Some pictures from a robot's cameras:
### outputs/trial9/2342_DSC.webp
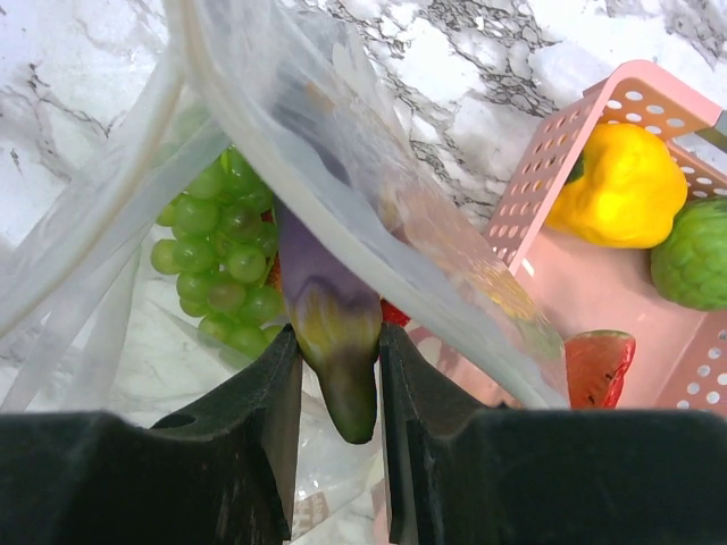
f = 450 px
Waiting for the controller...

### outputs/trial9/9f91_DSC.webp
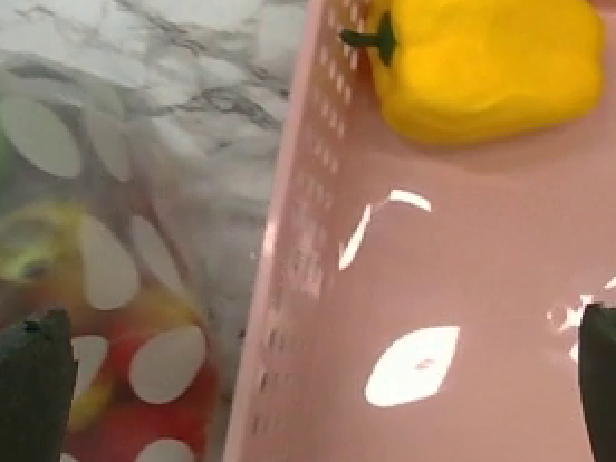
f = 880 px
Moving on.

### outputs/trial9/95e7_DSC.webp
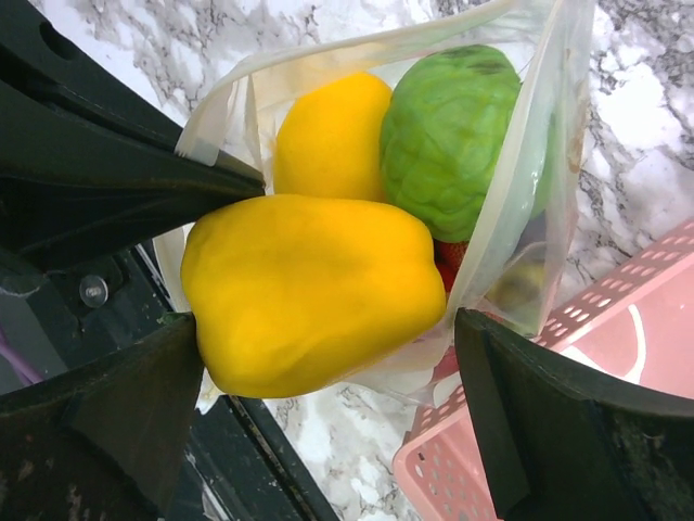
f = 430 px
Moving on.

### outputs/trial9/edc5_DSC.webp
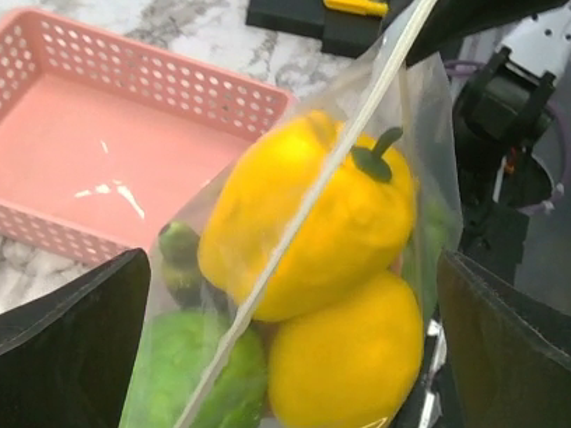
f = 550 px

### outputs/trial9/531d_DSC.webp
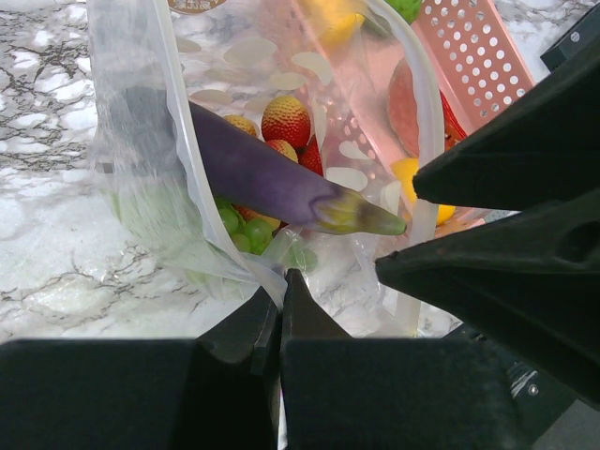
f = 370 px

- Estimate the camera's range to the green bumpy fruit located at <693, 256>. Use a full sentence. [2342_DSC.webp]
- Seen from the camera, the green bumpy fruit located at <693, 256> lies at a depth of 272 mm.
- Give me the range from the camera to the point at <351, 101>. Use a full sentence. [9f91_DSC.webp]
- The distance between the camera and the point at <351, 101> comes out to 372 mm.
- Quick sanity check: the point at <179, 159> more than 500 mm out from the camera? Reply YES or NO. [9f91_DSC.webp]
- NO
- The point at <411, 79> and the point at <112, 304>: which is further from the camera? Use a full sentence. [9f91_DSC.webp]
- Between the point at <411, 79> and the point at <112, 304>, the greater distance from the camera belongs to the point at <411, 79>.
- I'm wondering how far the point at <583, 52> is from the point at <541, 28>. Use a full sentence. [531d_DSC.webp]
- The distance from the point at <541, 28> to the point at <583, 52> is 542 mm.
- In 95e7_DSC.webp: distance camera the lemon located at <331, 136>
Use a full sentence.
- From where the picture was taken, the lemon located at <331, 136> is about 181 mm away.
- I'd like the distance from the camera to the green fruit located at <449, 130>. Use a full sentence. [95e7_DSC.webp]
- Seen from the camera, the green fruit located at <449, 130> lies at a depth of 140 mm.
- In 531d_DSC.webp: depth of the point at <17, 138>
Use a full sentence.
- The point at <17, 138> appears at a camera distance of 284 mm.
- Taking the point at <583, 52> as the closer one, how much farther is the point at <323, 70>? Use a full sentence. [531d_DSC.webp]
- Along the optical axis, the point at <323, 70> is offset behind the point at <583, 52> by 193 mm.
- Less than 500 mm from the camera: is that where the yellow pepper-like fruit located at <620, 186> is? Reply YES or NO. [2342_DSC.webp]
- YES
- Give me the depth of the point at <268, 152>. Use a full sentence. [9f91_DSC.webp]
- The image puts the point at <268, 152> at a depth of 389 mm.
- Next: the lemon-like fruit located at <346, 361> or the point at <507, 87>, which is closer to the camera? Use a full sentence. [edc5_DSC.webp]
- Comparing how far the lemon-like fruit located at <346, 361> and the point at <507, 87> are from the camera, the nearer is the lemon-like fruit located at <346, 361>.
